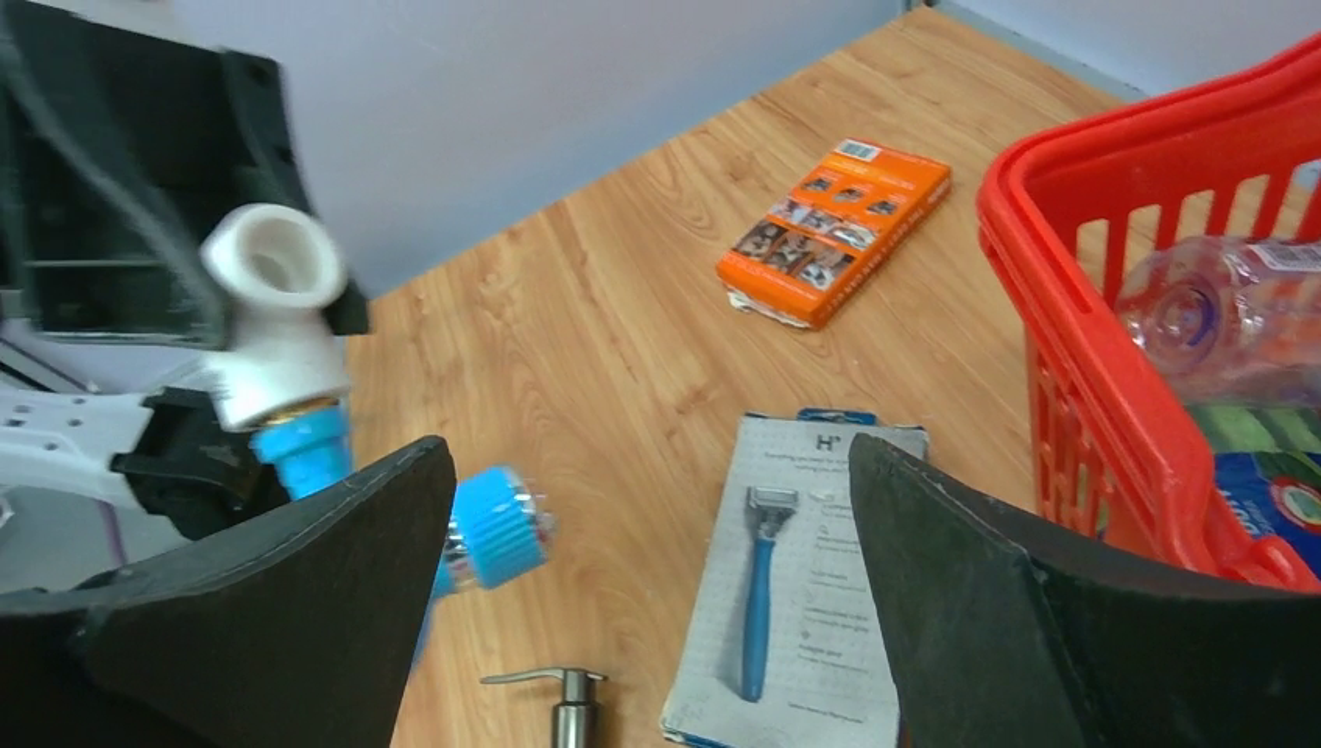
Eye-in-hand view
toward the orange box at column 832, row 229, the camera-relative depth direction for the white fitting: farther
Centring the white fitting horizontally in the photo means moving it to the right.
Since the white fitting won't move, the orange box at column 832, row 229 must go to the left in the image to meet it.
